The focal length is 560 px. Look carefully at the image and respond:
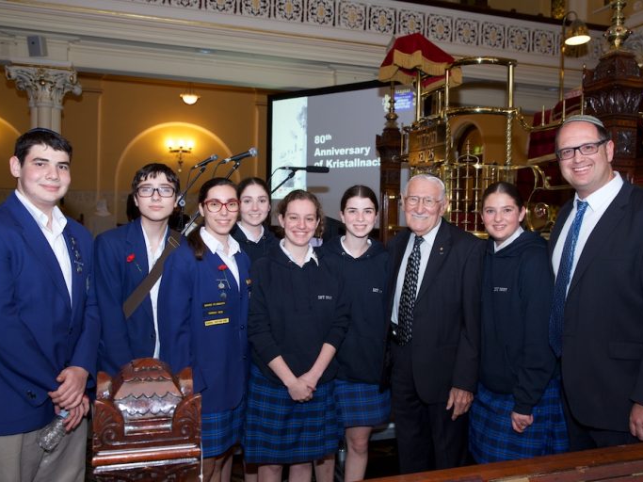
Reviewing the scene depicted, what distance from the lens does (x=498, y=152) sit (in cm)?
1162

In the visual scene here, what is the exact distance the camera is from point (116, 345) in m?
2.39

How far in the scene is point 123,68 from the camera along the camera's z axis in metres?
7.89

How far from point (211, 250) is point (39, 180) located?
0.78 metres

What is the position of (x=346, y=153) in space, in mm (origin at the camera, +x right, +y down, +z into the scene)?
(331, -1132, 7327)

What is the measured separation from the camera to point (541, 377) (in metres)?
2.32

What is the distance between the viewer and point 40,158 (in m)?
2.09

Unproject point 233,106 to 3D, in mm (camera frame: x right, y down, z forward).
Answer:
(-1845, -2797, 11755)

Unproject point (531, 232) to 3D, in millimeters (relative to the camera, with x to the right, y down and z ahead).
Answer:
(945, -36, 2533)

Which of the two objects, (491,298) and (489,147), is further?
(489,147)

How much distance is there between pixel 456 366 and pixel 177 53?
702 centimetres

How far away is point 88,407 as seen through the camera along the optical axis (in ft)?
7.28

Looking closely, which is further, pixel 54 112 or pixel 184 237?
pixel 54 112

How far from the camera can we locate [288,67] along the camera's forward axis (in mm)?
8501

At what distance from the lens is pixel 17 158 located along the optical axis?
6.97ft

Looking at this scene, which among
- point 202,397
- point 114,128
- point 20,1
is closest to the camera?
point 202,397

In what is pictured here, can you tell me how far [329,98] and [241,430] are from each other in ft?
18.7

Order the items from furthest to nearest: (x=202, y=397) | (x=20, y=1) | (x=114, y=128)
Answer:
1. (x=114, y=128)
2. (x=20, y=1)
3. (x=202, y=397)

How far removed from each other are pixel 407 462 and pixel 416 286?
33.9 inches

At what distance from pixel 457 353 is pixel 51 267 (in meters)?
1.71

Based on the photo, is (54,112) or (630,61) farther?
(54,112)

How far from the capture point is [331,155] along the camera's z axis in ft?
24.5

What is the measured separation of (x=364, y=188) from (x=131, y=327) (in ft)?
4.14
